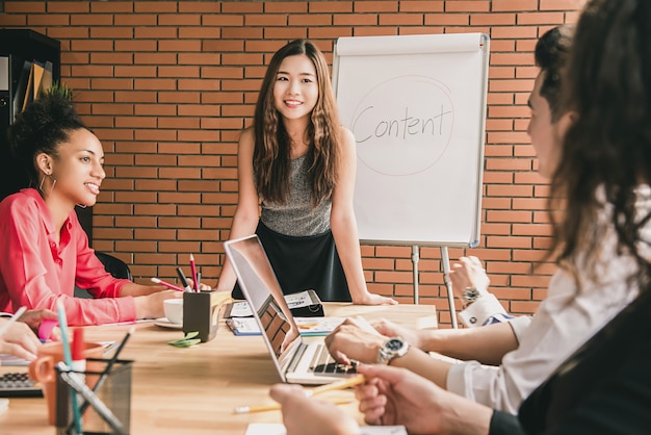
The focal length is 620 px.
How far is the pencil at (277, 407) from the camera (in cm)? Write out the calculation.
Edge pixels: (233, 411), (350, 400)
Physical span across the view ≈ 19.1 cm
Span in the image = sqrt((350 - 233)^2 + (411 - 400)^2) = 118 px
Distance from the camera = focal length * physical span / span in the image = 620 * 19.1 / 118 = 100.4 cm
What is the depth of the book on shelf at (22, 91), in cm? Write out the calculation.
Edge pixels: (27, 60), (14, 121)
Physical span across the view ≈ 32.2 cm
Span in the image = sqrt((27 - 14)^2 + (121 - 60)^2) = 62 px
Distance from the camera = focal length * physical span / span in the image = 620 * 32.2 / 62 = 322.0 cm
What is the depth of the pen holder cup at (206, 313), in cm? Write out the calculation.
Edge pixels: (205, 290), (205, 342)
Physical span across the view ≈ 12.2 cm
Span in the image = 342 - 290 = 52 px
Distance from the camera = focal length * physical span / span in the image = 620 * 12.2 / 52 = 145.5 cm
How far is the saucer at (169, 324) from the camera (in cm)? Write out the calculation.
Edge pixels: (153, 321), (182, 326)
Physical span across the view ≈ 7.5 cm
Span in the image = sqrt((182 - 153)^2 + (326 - 321)^2) = 29 px
Distance from the camera = focal length * physical span / span in the image = 620 * 7.5 / 29 = 160.3 cm
